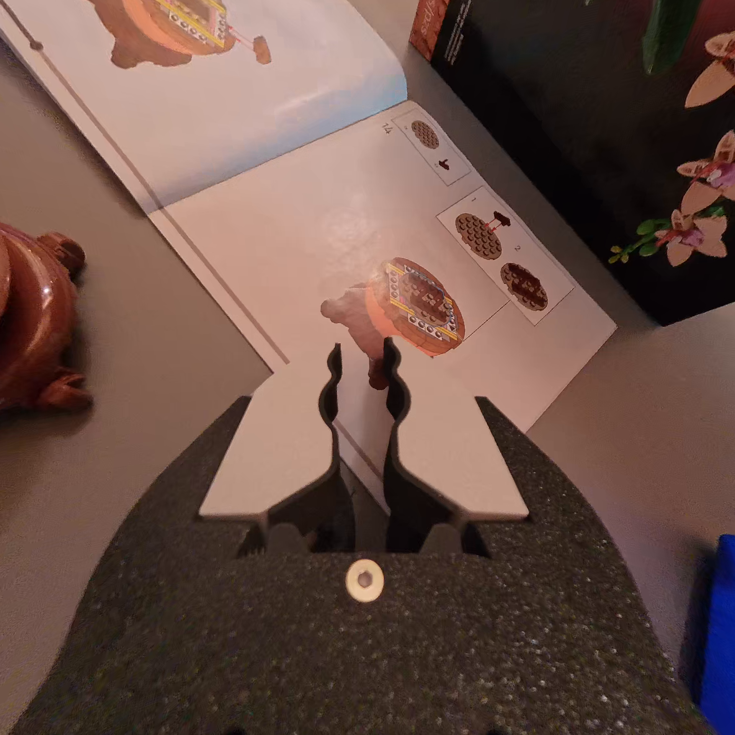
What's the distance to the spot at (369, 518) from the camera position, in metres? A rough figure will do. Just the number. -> 0.13
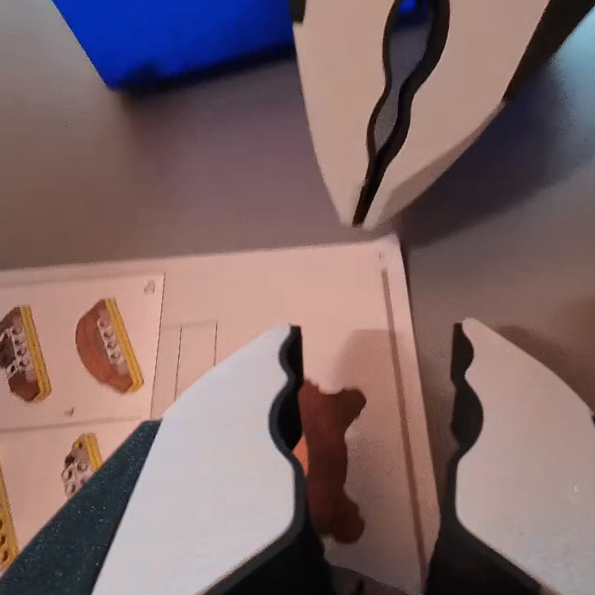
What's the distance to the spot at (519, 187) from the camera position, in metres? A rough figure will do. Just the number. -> 0.21
